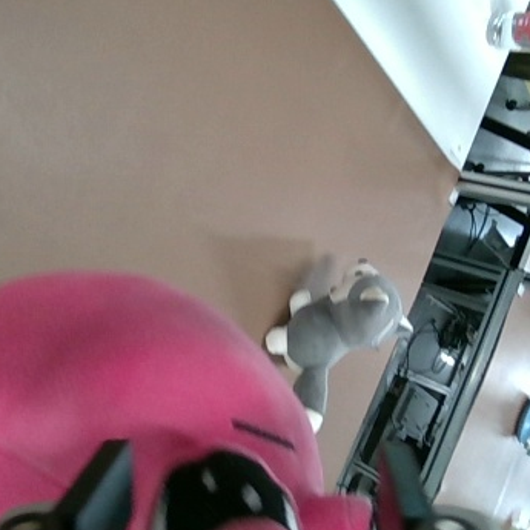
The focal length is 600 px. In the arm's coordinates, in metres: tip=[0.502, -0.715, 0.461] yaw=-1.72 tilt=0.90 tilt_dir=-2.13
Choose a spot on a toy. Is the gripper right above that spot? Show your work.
Toy: at (57, 364)
Going straight down, the gripper lands at: (166, 432)
Gap right in the picture ≈ -0.016 m
Gap up in the picture ≈ 0.021 m
Picture right, in the arm's axes = (cos(yaw), sin(yaw)) = (cos(-1.72), sin(-1.72)) = (-0.149, -0.989)
Picture up, in the arm's axes = (-sin(yaw), cos(yaw)) = (0.989, -0.149)
Move = gap right × picture right + gap up × picture up = -0.016 × (-0.149, -0.989) + 0.021 × (0.989, -0.149) = (0.023, 0.013) m
Goal = tip + move = (0.502, -0.715) + (0.023, 0.013) = (0.525, -0.702) m
Length of the move = √(0.023² + 0.013²) = 0.026 m
Lined up (within 0.02 m)? 0.026 ≥ 0.02, so no
